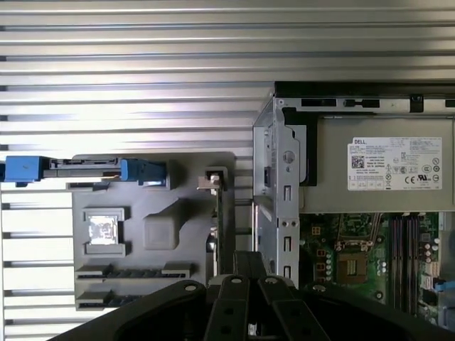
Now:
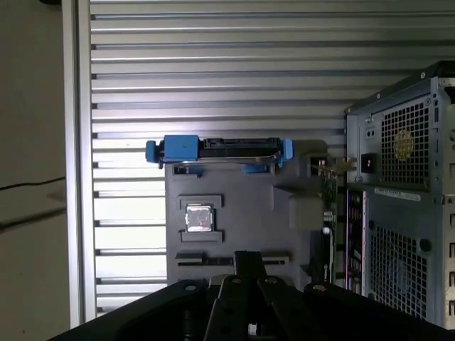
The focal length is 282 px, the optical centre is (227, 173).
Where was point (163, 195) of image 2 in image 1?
[71, 207]
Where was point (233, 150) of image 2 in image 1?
[77, 170]
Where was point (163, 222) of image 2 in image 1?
[71, 233]
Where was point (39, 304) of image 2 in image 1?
hidden
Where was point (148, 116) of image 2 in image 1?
[57, 128]
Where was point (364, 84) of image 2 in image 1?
hidden
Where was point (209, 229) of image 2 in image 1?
[112, 242]
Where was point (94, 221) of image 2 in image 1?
[4, 233]
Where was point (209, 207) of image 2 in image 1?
[112, 220]
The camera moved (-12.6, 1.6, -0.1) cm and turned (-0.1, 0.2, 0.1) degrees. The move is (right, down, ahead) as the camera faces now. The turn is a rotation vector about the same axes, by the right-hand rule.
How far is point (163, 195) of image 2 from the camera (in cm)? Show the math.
In image 1: (71, 207)
Lens distortion: small
Corrected for the turn = (71, 207) rotated by (0.1, -0.2, -0.1) degrees = (70, 207)
Shift in x = 70 - 163 = -93 px
Pixels from centre = 70 - 227 = -157 px
Depth = (focal length × move right - pixels from centre × move ahead) / shift = (282 × (-12.6) - (-157) × (-0.1)) / (-93) = (-3553.2 - 15.7) / (-93) = -3568.9 / (-93) = 38.4 cm
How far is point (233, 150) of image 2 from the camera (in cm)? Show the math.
In image 1: (77, 170)
Lens distortion: small
Corrected for the turn = (77, 170) rotated by (0.1, -0.2, -0.1) degrees = (76, 170)
Shift in x = 76 - 233 = -157 px
Pixels from centre = 76 - 227 = -151 px
Depth = (focal length × move right - pixels from centre × move ahead) / shift = (282 × (-12.6) - (-151) × (-0.1)) / (-157) = (-3553.2 - 15.1) / (-157) = -3568.3 / (-157) = 22.7 cm
